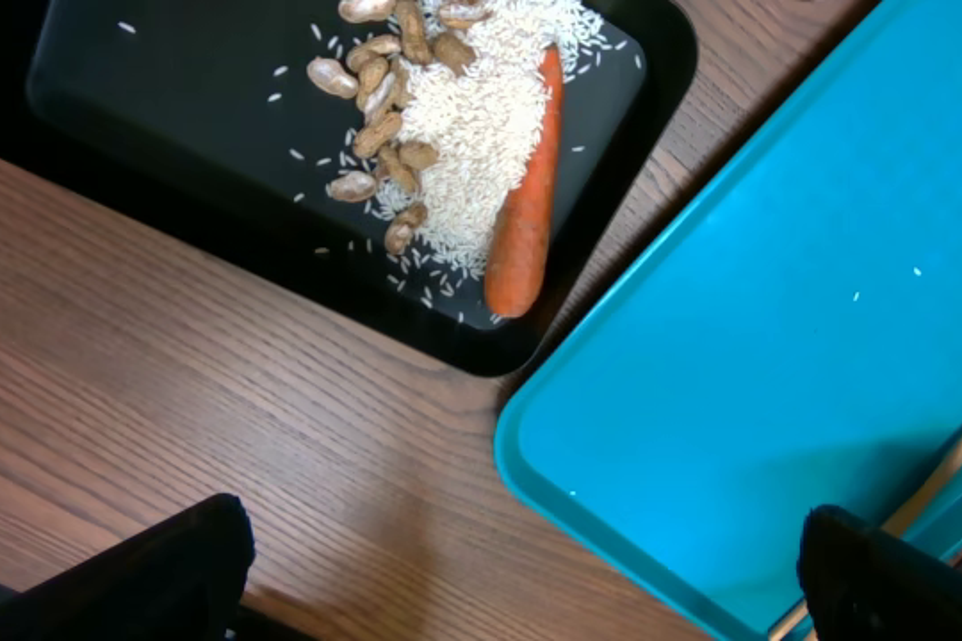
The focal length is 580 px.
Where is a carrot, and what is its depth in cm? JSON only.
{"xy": [519, 246], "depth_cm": 27.6}
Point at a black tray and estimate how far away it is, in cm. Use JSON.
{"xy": [182, 161], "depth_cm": 27.2}
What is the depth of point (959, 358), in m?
0.348
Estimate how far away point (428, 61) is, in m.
0.261
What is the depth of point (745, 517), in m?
0.370
